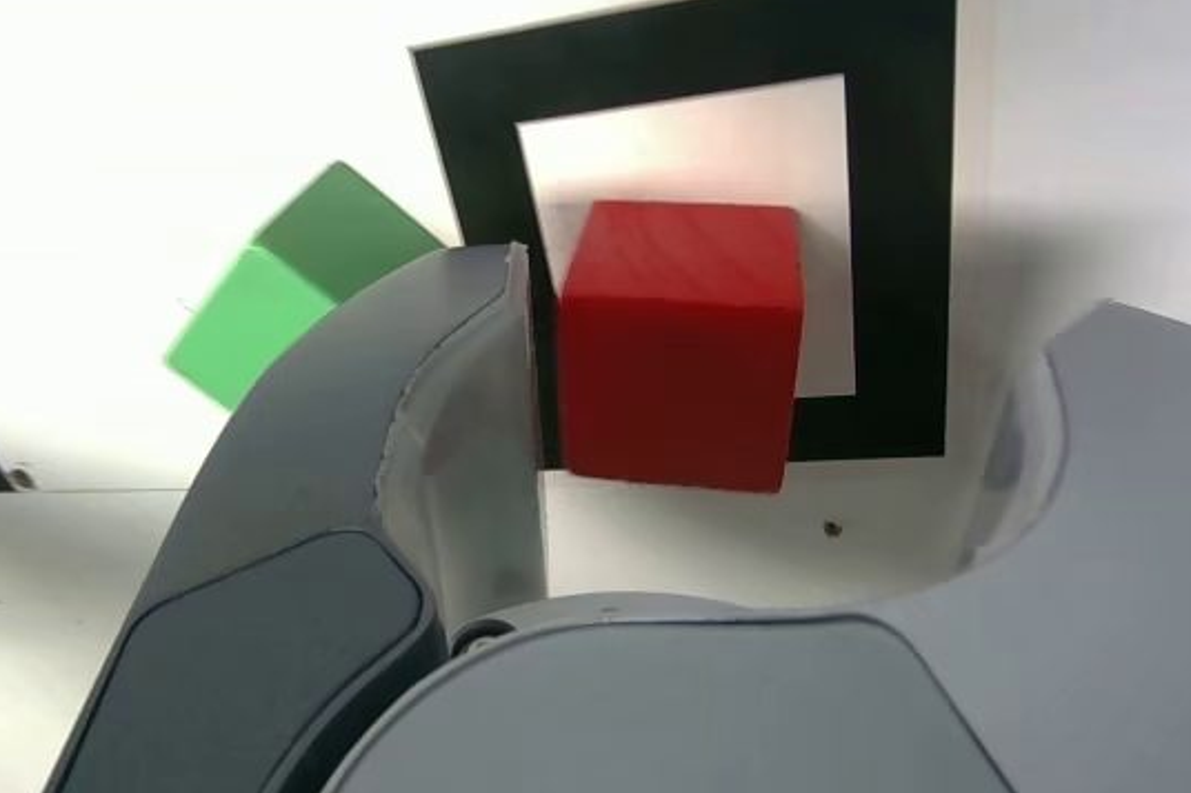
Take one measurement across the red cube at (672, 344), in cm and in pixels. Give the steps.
Real size ≈ 3.9 cm
Endpoints: (559, 340), (799, 350)
Size in the image = √((799 - 559)² + (350 - 340)²) = 240 px
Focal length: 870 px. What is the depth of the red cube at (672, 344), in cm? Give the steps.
Distance from the camera = focal length · real size / size in the image = 870 · 3.9 / 240 = 14.1 cm
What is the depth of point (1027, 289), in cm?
16.8
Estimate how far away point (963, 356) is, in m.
0.18
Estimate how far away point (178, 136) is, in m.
0.19
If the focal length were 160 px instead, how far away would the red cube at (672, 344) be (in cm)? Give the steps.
Distance from the camera = focal length · real size / size in the image = 160 · 3.9 / 240 = 2.6 cm
